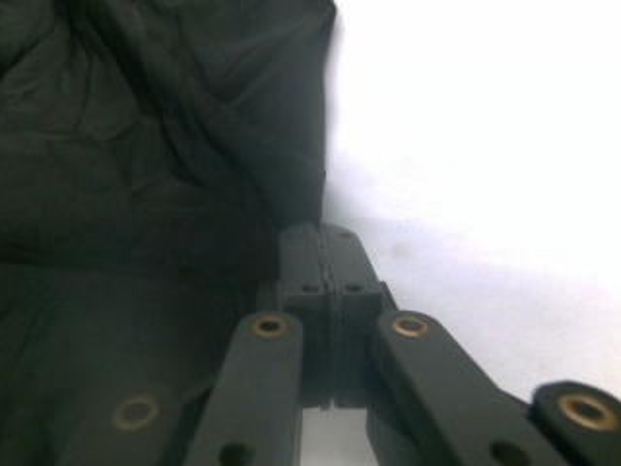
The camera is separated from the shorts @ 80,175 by sixteen centimetres.
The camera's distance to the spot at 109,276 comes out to thirteen centimetres.
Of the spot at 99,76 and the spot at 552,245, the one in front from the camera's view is the spot at 552,245.
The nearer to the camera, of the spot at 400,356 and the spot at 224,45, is the spot at 400,356.
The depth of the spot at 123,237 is fourteen centimetres.
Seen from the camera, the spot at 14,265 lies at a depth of fourteen centimetres.
